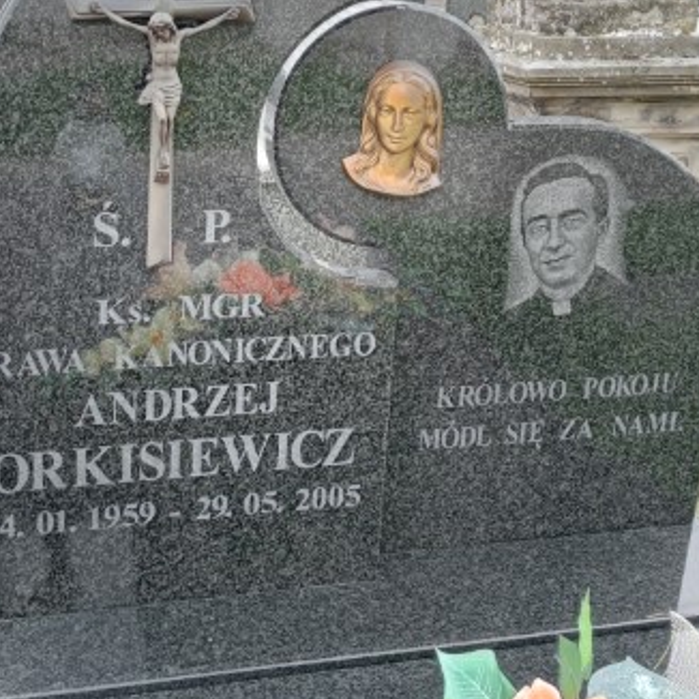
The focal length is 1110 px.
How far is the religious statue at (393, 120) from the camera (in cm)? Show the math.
Edges: (393, 60), (393, 196)
Actual size ≈ 16.4 cm
Size in pixels = 196 - 60 = 136 px
Depth = focal length * actual size / size in pixels = 1110 * 16.4 / 136 = 133.9 cm
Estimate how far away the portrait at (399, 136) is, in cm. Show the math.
Edges: (393, 60), (393, 197)
Actual size ≈ 16.5 cm
Size in pixels = 197 - 60 = 137 px
Depth = focal length * actual size / size in pixels = 1110 * 16.5 / 137 = 133.7 cm
